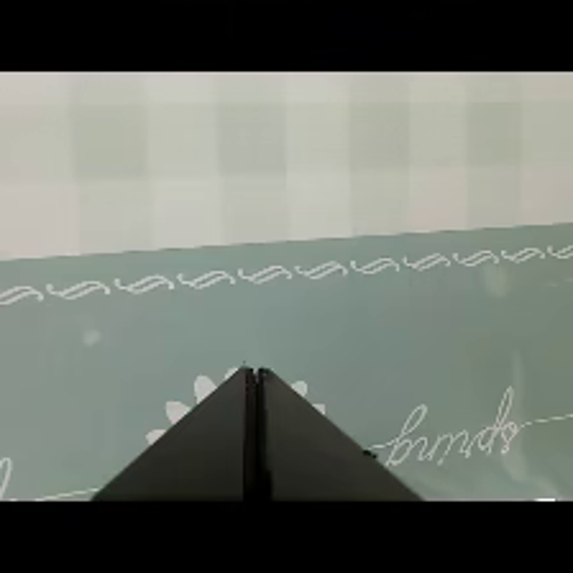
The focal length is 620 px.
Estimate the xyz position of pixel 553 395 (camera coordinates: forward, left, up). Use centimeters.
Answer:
(41.7, -19.5, -6.7)

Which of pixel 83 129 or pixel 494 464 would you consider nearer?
pixel 83 129

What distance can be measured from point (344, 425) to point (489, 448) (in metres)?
0.106

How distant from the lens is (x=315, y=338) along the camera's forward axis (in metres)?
0.369

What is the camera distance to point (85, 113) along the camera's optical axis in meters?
0.324

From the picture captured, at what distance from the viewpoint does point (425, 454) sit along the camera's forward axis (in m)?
0.396

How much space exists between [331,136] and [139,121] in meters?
0.110

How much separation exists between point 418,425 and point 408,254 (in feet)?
0.361

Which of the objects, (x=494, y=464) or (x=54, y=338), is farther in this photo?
(x=494, y=464)

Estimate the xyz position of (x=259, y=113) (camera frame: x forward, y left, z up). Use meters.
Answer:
(0.347, 0.004, 0.103)

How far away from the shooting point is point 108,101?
32.6cm

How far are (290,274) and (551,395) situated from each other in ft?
0.667

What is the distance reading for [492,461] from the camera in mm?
409

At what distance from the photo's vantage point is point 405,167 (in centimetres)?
37.3

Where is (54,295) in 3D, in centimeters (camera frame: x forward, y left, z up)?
(32.9, 11.4, 0.0)

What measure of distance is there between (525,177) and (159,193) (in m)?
0.233

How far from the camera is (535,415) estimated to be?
41.5 centimetres

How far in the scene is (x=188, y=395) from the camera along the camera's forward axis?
1.155 ft

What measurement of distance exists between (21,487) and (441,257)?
0.279 m

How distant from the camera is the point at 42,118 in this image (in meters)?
0.319
